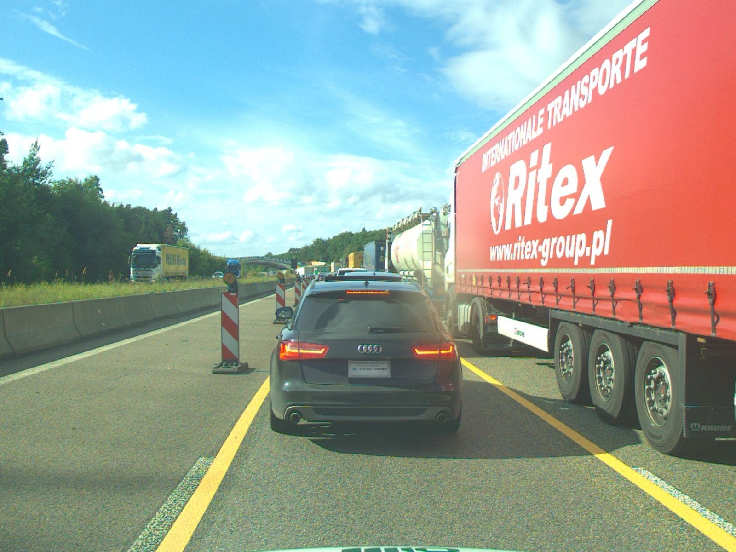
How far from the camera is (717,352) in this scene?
5.81 metres

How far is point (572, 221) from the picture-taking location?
8882 millimetres

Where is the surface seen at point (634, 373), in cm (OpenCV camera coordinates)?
(261, 91, 732)

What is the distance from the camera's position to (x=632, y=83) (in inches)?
281

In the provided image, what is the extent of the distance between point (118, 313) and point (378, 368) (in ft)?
50.2

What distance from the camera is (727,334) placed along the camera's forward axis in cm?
539

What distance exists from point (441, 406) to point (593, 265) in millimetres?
2805

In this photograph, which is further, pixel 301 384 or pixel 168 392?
pixel 168 392

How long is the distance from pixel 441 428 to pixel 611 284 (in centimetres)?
241

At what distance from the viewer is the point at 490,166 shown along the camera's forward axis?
13579 mm

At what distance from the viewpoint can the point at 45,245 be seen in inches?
2478

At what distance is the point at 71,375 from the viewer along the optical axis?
11.0 m

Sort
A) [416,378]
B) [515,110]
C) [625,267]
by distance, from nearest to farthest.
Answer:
[416,378]
[625,267]
[515,110]

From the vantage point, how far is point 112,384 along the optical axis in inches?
397

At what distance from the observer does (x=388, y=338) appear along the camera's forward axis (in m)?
6.49

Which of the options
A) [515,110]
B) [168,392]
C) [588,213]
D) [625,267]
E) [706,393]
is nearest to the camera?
[706,393]

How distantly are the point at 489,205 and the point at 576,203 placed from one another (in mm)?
4844

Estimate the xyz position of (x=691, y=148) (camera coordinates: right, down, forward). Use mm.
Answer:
(2585, -967, 5947)

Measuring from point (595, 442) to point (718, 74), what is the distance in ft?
10.8

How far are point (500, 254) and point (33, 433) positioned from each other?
8080 millimetres

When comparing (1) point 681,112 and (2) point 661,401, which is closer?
(1) point 681,112

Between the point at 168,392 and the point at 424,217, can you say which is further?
the point at 424,217

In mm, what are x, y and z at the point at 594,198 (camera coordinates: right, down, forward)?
(2459, -804, 8099)
